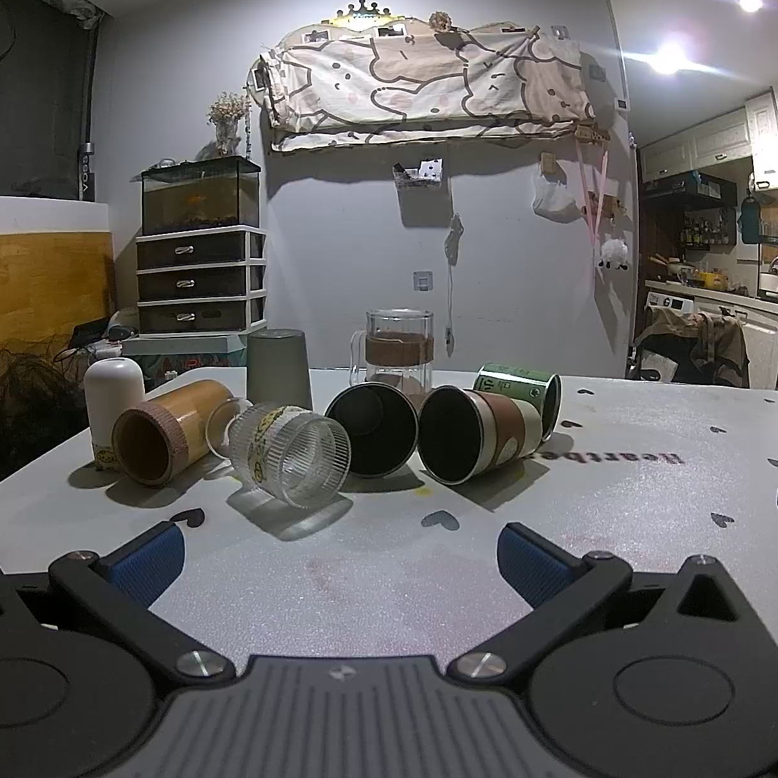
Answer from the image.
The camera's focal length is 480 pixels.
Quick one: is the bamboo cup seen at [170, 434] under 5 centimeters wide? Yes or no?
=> no
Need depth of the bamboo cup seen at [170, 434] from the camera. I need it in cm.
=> about 37.1 centimeters
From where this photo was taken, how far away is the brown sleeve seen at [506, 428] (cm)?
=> about 38.2 centimeters
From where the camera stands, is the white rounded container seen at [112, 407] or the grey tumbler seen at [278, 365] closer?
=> the white rounded container
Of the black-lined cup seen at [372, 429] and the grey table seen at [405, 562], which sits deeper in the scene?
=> the black-lined cup
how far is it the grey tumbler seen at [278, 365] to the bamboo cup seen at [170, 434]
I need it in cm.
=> about 14.1 centimeters
